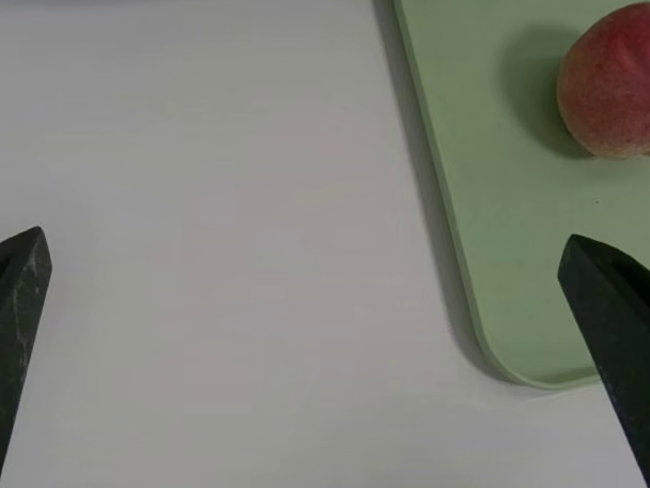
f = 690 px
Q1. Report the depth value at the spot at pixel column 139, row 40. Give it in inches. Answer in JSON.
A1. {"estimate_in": 12.9}

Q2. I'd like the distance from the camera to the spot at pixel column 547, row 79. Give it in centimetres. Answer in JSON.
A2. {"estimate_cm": 38.1}

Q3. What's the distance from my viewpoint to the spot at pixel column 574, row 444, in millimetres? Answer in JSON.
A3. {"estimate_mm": 333}

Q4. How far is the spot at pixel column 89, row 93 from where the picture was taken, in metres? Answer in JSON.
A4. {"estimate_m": 0.313}

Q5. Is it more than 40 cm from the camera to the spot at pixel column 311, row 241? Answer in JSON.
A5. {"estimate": false}

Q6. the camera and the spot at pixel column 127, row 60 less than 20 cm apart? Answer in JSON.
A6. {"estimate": false}

